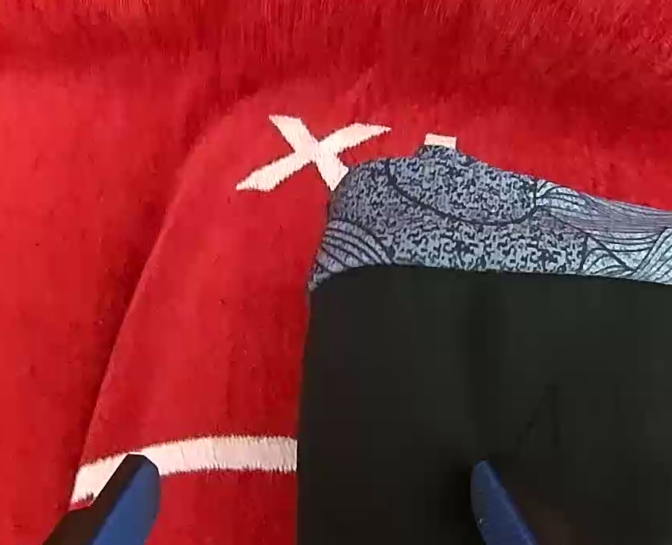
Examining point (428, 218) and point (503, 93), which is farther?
point (503, 93)

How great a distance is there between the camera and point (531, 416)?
0.397 ft

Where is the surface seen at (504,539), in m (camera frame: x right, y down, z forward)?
(0.036, 0.055, 0.088)

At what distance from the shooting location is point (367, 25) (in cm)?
21.6

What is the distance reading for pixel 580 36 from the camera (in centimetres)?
19.6

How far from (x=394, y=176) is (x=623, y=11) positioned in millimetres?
151

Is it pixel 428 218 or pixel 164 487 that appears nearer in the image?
pixel 428 218

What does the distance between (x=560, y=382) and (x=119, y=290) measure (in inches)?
7.27

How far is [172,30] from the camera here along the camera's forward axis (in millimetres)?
222

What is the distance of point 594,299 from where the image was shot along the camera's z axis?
134 millimetres

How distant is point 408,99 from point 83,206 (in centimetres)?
17.6

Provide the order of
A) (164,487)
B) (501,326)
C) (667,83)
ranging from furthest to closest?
(667,83)
(164,487)
(501,326)

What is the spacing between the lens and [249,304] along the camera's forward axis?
0.665ft

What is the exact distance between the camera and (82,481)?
170mm

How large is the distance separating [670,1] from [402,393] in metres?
0.216

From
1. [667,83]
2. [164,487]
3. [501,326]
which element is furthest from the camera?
[667,83]

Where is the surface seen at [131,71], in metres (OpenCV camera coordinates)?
(-0.112, -0.116, 0.242)

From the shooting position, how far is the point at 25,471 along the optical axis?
16.7cm

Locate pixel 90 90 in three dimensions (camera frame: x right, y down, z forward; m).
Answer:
(-0.138, -0.108, 0.243)

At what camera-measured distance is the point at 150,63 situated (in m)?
0.240

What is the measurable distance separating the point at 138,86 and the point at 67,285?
0.392 feet
